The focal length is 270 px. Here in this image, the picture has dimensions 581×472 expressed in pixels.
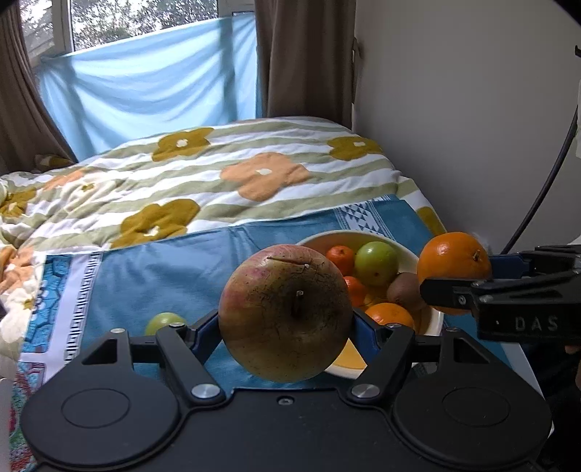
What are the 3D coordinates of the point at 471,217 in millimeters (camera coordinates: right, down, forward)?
(654, -123, 788)

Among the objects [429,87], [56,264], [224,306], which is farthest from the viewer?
[429,87]

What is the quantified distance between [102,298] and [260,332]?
1.051ft

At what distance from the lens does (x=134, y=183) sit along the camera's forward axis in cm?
88.7

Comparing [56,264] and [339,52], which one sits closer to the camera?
[56,264]

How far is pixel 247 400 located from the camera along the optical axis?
0.06 meters

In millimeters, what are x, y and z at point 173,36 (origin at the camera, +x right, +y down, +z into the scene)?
(-600, -1149, 1009)

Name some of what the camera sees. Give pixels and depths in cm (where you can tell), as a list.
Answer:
- kiwi (405, 291): 27.2 cm
- wall (472, 109): 63.6 cm
- large reddish-brown apple (285, 312): 11.3 cm
- small green fruit (165, 323)
- white bowl (434, 327): 25.7 cm

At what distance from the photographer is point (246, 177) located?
85.6 centimetres

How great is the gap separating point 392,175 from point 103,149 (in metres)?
1.58

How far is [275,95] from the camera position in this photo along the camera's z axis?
1.28 meters

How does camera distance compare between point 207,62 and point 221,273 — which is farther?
point 207,62

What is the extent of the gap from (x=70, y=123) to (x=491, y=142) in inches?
80.07

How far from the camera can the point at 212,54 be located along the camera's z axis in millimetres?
1155

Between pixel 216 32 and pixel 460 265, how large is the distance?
5.193 ft

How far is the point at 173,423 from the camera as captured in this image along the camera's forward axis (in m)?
0.05

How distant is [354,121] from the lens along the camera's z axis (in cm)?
137.7

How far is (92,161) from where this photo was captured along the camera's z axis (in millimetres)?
999
